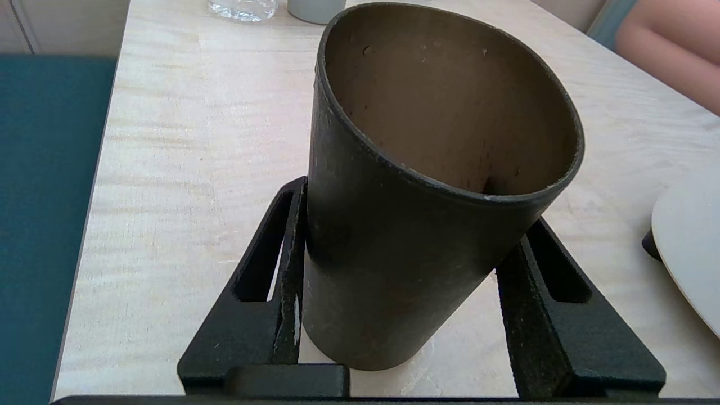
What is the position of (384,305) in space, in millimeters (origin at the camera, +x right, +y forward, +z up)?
(7, 111, -29)

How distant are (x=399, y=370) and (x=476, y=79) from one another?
11.7 centimetres

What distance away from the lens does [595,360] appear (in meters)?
0.07

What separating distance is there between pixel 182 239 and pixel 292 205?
0.250 ft

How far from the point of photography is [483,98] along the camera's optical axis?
0.421ft

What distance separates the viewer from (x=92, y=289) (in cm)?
14.4

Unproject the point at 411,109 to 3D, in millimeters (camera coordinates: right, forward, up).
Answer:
(20, 141, 39)

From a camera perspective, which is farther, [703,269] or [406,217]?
[703,269]

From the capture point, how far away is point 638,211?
0.833ft

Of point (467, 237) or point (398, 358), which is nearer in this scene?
point (467, 237)

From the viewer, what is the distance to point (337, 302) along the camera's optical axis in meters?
0.12

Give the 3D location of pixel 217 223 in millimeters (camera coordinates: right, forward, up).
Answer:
(-69, 177, -6)

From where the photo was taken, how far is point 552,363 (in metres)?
0.08

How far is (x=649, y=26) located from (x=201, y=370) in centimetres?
137.3

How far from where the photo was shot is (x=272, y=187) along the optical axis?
20.1cm

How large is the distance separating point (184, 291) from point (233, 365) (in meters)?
0.09

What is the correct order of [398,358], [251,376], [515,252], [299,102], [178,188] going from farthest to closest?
[299,102], [178,188], [398,358], [515,252], [251,376]

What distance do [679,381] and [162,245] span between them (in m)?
0.24

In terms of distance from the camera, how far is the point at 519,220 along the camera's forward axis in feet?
0.28

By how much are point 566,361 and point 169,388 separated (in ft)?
0.41

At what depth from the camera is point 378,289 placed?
0.11 meters

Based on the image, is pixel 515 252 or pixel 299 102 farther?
pixel 299 102

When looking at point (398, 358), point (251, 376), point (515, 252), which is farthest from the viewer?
point (398, 358)
